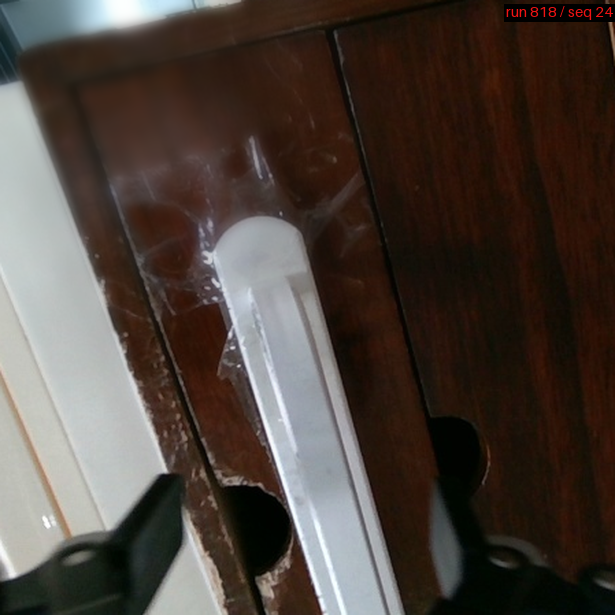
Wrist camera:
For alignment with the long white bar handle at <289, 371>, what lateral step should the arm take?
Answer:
0.4 centimetres to the left
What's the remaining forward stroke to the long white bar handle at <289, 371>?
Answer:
1.4 centimetres
